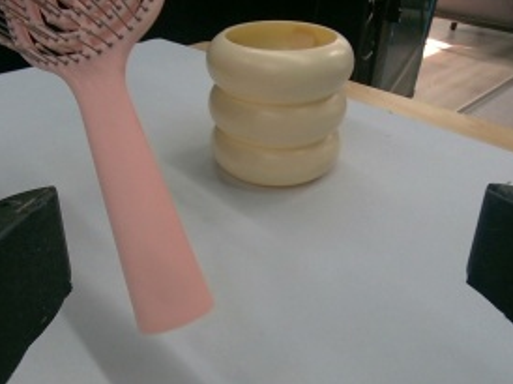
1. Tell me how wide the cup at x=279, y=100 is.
I'd say 9.6 centimetres.
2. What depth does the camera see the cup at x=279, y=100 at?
26.1 centimetres, roughly.
